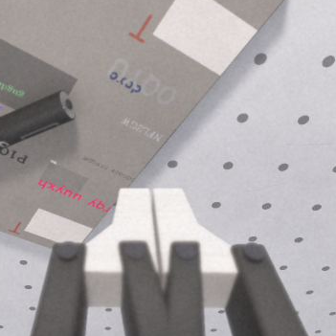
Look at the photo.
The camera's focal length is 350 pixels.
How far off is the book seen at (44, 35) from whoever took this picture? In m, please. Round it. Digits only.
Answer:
0.13
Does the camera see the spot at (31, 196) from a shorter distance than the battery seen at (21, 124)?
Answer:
no
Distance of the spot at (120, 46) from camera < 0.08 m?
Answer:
no
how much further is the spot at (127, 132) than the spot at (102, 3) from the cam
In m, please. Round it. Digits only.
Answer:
0.04
